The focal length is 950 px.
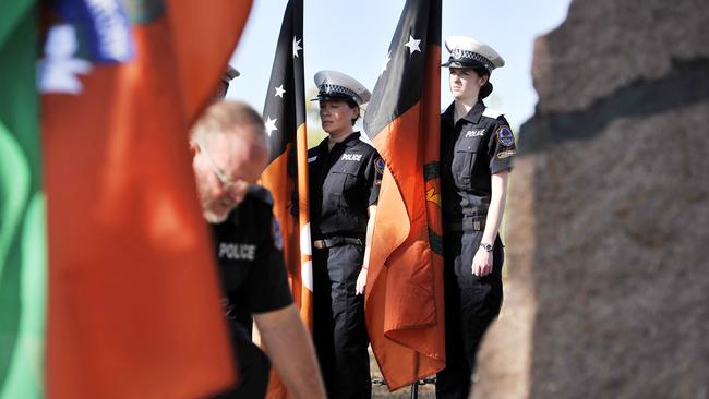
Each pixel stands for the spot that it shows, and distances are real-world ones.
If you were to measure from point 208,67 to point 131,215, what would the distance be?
1.49 feet

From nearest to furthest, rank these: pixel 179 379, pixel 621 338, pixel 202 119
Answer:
pixel 179 379 < pixel 621 338 < pixel 202 119

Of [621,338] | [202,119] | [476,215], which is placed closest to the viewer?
[621,338]

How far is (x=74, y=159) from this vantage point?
5.05ft

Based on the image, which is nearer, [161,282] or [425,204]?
[161,282]

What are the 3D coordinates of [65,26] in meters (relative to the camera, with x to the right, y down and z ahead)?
(-0.50, -0.30, 1.63)

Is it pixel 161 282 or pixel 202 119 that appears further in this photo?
pixel 202 119

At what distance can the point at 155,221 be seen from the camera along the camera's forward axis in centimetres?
156

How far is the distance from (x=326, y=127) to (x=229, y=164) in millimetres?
3550

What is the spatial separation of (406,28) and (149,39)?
4.20m

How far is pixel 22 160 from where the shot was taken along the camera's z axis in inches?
62.1

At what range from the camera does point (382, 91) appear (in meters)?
5.64

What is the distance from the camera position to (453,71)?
5.57 meters

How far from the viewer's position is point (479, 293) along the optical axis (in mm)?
5266

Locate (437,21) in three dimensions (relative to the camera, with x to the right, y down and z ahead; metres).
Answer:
(0.50, -1.07, 5.71)

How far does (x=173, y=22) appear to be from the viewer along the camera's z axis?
73.0 inches

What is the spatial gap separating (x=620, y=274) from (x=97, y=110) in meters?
1.05

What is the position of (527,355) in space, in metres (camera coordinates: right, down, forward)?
(0.35, 0.32, 1.92)

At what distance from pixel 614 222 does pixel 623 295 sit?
146mm

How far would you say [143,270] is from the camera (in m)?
1.54

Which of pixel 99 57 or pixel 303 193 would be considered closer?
pixel 99 57

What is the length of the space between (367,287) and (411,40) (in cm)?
149

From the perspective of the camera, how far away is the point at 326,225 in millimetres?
5645
